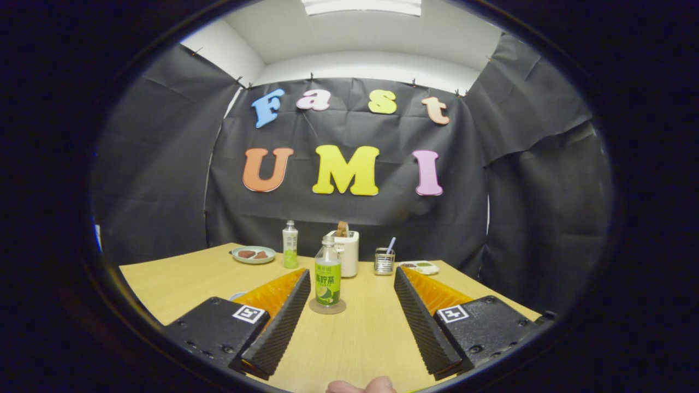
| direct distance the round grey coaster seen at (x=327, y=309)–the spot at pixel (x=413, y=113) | 1198 millimeters. |
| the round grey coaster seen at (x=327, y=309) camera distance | 337 millimeters. |
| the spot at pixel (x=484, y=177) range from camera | 837 millimeters. |
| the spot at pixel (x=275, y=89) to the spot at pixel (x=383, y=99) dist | 824 millimeters. |
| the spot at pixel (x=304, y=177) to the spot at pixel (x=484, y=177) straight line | 1045 millimeters. |
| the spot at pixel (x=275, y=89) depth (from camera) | 981 millimeters. |
